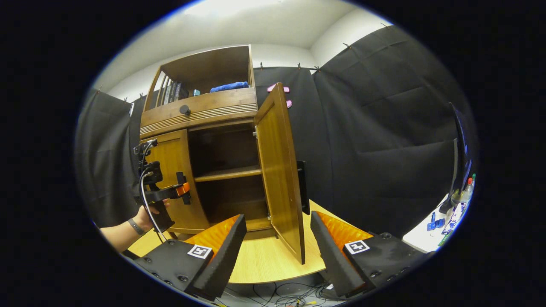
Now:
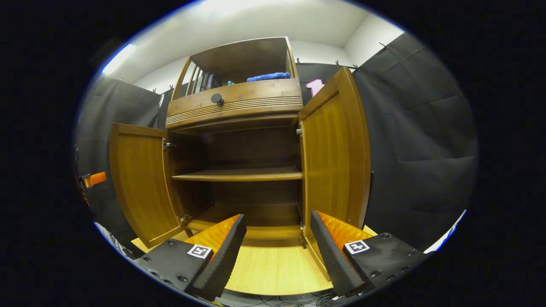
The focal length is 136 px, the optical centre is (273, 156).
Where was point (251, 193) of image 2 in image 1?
[222, 193]
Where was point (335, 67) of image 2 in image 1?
[296, 70]
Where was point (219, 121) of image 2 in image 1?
[187, 129]
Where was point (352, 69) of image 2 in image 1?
[313, 70]
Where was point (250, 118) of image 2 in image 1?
[213, 125]
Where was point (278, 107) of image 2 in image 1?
[236, 114]
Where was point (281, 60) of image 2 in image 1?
[244, 68]
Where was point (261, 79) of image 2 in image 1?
[223, 89]
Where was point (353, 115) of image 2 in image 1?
[282, 121]
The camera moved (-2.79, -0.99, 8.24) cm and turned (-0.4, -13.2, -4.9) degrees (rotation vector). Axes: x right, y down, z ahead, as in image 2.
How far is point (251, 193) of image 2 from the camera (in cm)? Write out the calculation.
In image 1: (222, 193)
Lens distortion: too large to triangulate
Estimated depth ~ 83.1 cm
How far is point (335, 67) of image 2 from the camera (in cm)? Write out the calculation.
In image 1: (296, 70)
Lens distortion: too large to triangulate
Estimated depth ~ 92.8 cm
